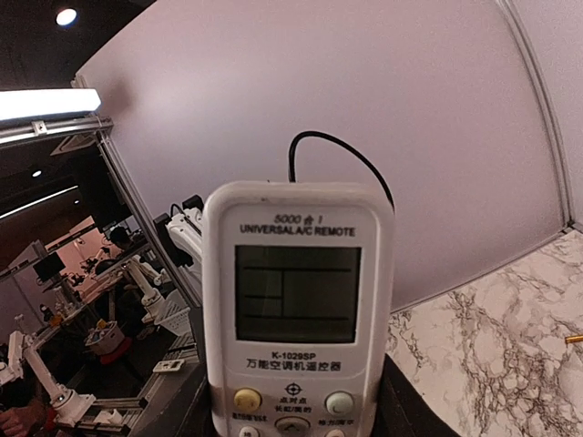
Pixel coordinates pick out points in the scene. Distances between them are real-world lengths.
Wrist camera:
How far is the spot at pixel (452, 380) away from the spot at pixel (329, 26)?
About 70.7cm apart.

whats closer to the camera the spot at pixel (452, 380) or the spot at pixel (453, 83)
That's the spot at pixel (452, 380).

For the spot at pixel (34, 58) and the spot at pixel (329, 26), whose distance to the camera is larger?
My answer is the spot at pixel (34, 58).

